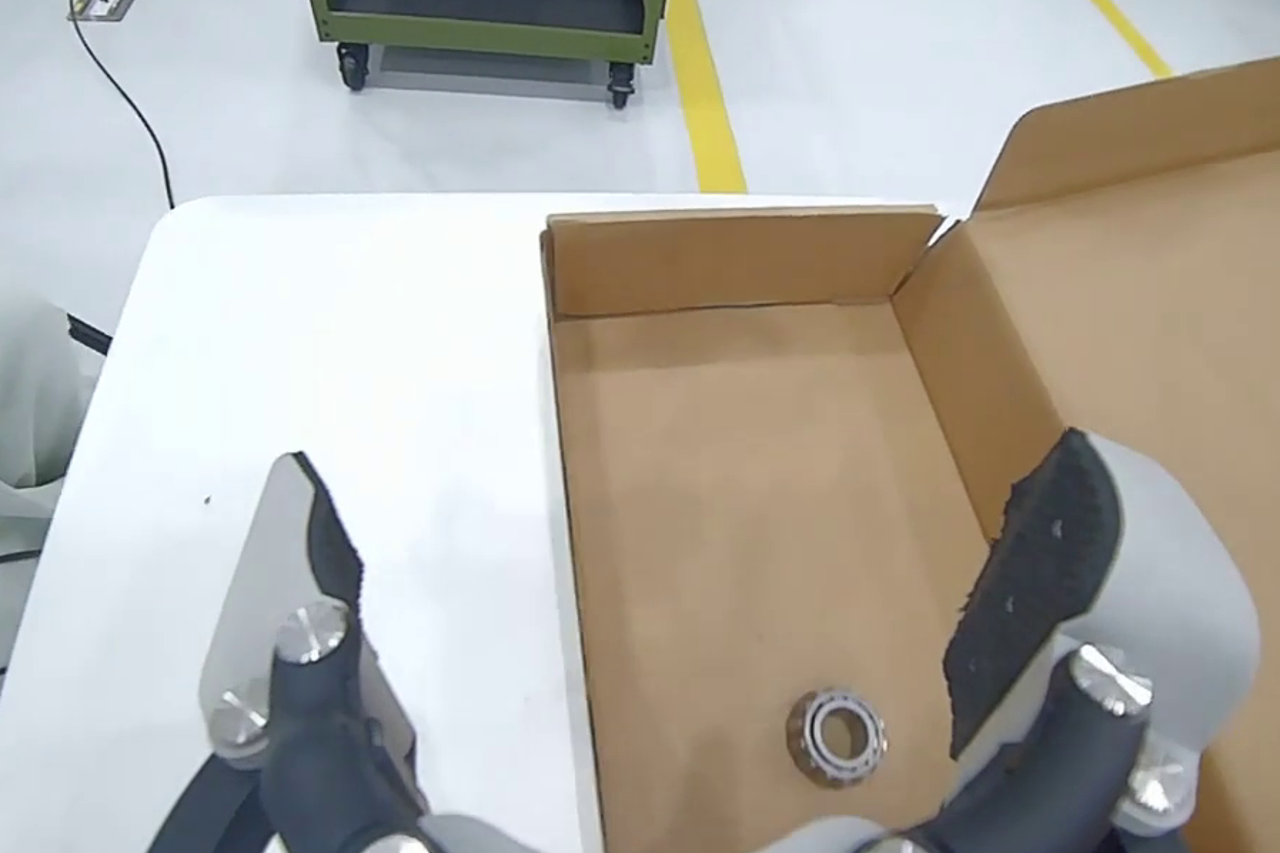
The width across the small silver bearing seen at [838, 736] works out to 3.9 centimetres.
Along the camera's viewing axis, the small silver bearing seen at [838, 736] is 27.4 centimetres out.
